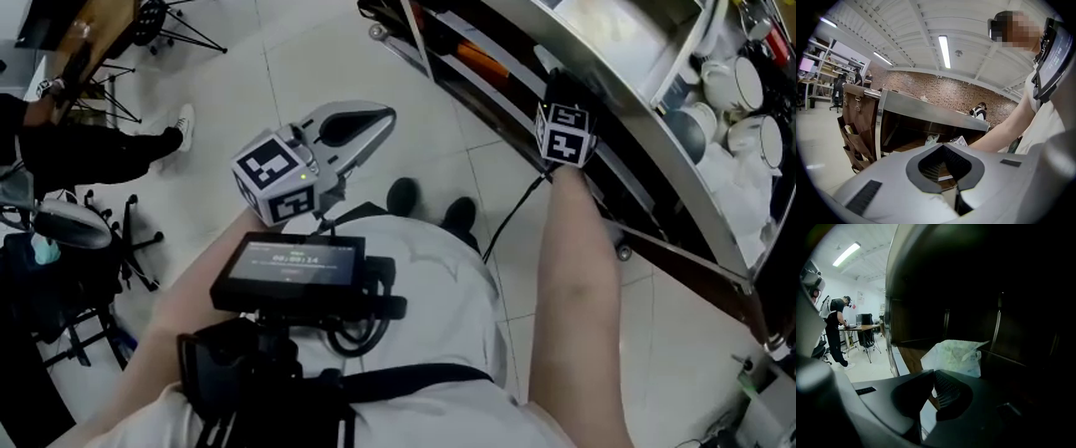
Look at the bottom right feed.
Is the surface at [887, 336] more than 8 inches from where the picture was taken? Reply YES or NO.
YES.
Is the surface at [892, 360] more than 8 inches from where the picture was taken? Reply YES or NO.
YES.
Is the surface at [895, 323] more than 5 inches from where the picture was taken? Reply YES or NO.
YES.
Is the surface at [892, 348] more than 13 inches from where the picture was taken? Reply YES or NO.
NO.
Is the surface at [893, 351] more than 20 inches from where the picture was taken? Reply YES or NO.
NO.
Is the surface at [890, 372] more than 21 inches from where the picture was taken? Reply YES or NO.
YES.
